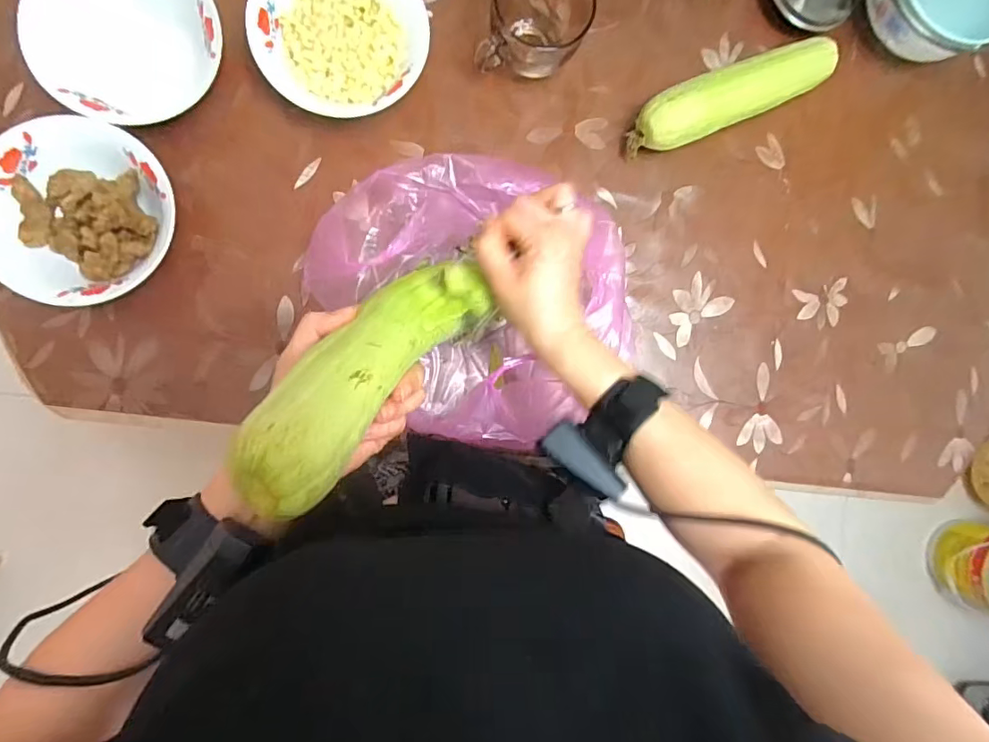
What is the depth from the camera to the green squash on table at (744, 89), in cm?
55.9
